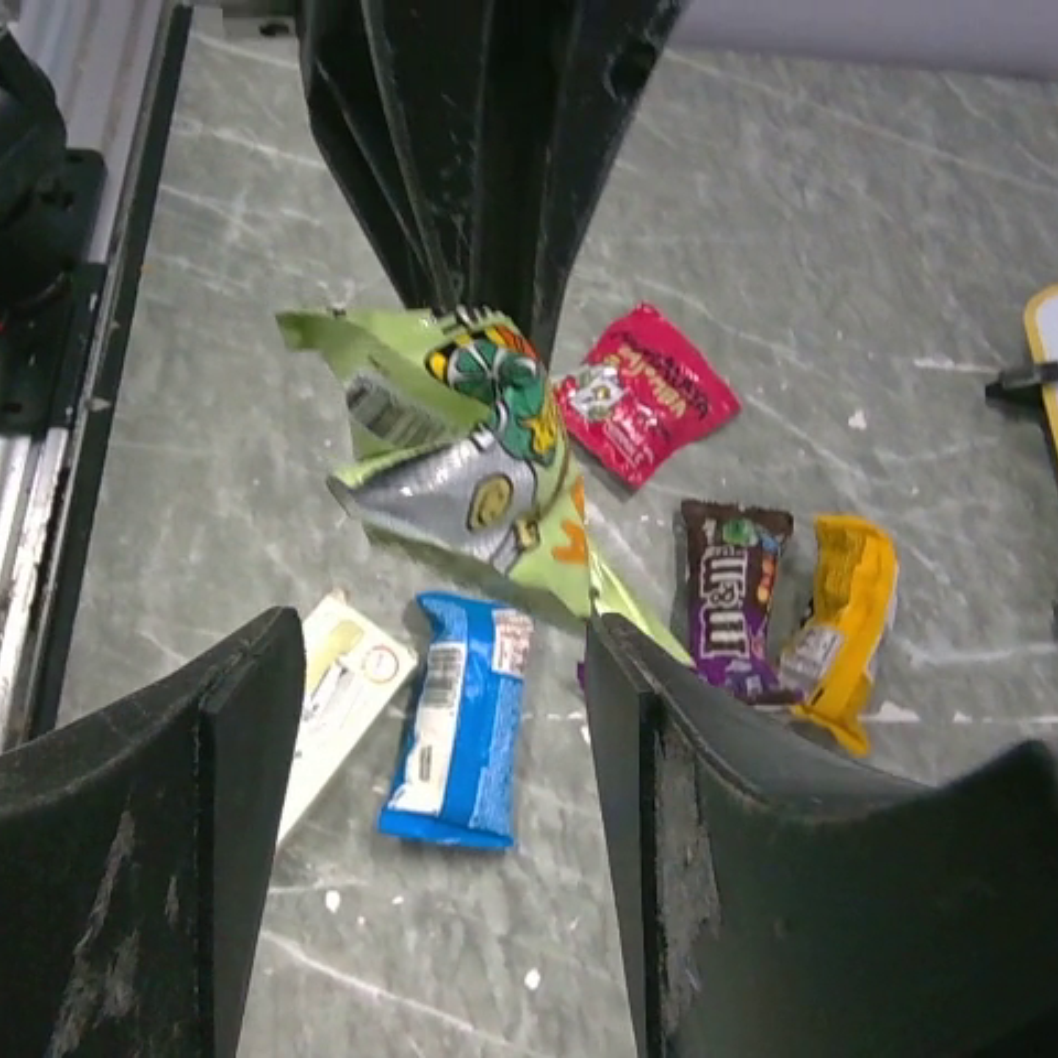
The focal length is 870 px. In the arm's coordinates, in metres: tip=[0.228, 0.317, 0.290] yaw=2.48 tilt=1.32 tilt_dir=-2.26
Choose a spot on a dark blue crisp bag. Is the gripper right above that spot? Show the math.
Dark blue crisp bag: at (452, 781)
Spot straight below the gripper: (411, 805)
Offset right in the image ~ 0.018 m
Offset up in the image ~ 0.011 m
Image right, in the arm's axes = (cos(yaw), sin(yaw)) = (cos(2.48), sin(2.48)) = (-0.789, 0.614)
Image up, in the arm's axes = (-sin(yaw), cos(yaw)) = (-0.614, -0.789)
Move = offset right * image right + offset up * image up = 0.018 * (-0.789, 0.614) + 0.011 * (-0.614, -0.789) = (-0.021, 0.002) m
Goal = tip + move = (0.228, 0.317) + (-0.021, 0.002) = (0.207, 0.319) m
Distance to move = sqrt((-0.021)**2 + 0.002**2) = 0.021 m
Lined up (within 0.02 m)? 0.021 >= 0.02, so no
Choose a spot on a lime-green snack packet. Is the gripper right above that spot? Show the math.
Lime-green snack packet: at (468, 468)
Spot straight below the gripper: (411, 805)
Offset right in the image ~ -0.001 m
Offset up in the image ~ 0.017 m
Image right, in the arm's axes = (cos(yaw), sin(yaw)) = (cos(2.48), sin(2.48)) = (-0.789, 0.614)
Image up, in the arm's axes = (-sin(yaw), cos(yaw)) = (-0.614, -0.789)
Move = offset right * image right + offset up * image up = -0.001 * (-0.789, 0.614) + 0.017 * (-0.614, -0.789) = (-0.010, -0.014) m
Goal = tip + move = (0.228, 0.317) + (-0.010, -0.014) = (0.218, 0.303) m
Distance to move = sqrt((-0.010)**2 + (-0.014)**2) = 0.017 m
Lined up (within 0.02 m)? 0.017 < 0.02, so yes
